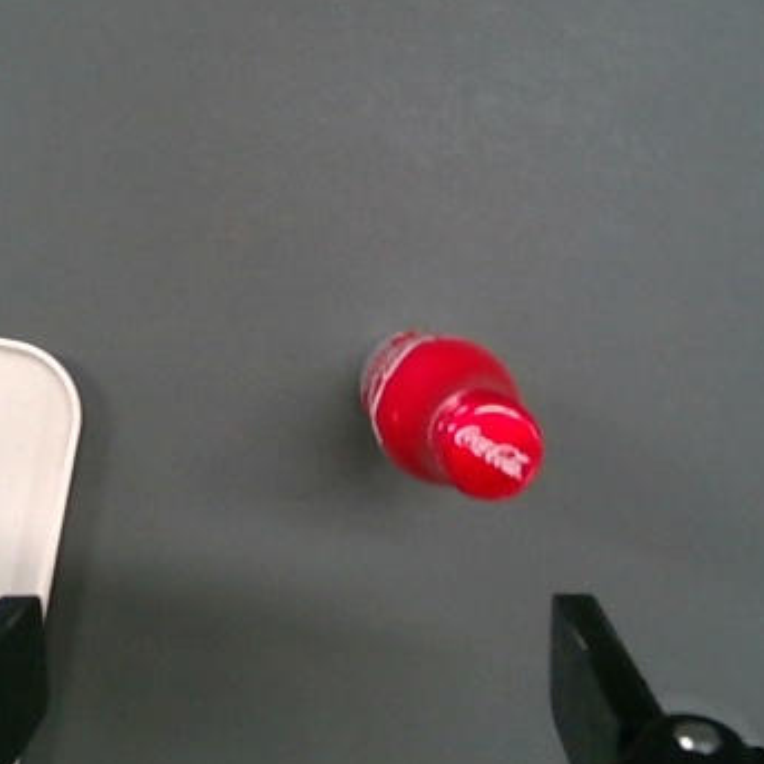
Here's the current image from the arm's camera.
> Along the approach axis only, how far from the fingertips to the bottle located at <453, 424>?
about 0.070 metres
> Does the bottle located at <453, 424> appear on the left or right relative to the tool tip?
right
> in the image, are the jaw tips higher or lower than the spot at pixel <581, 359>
lower
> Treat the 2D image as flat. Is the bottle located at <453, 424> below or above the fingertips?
above
